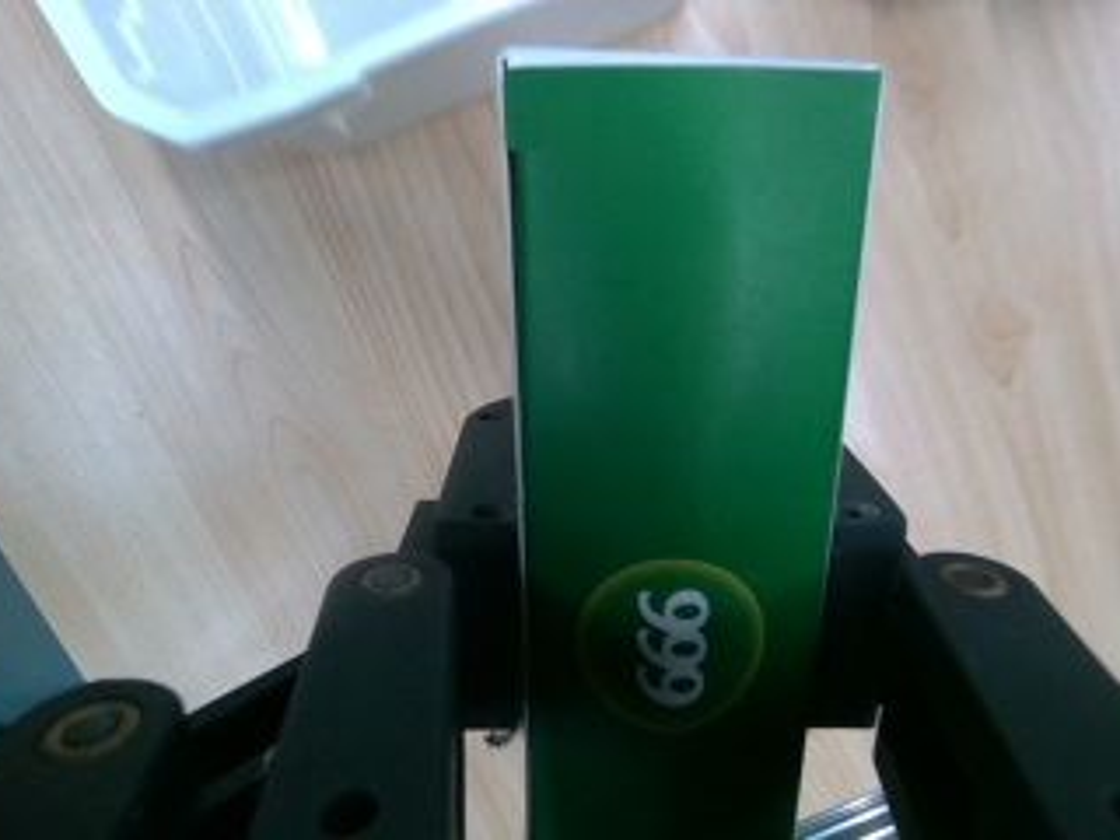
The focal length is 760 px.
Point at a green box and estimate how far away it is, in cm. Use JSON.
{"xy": [694, 159], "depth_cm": 6.2}
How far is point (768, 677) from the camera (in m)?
0.077
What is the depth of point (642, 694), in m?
0.077
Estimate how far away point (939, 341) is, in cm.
31.4
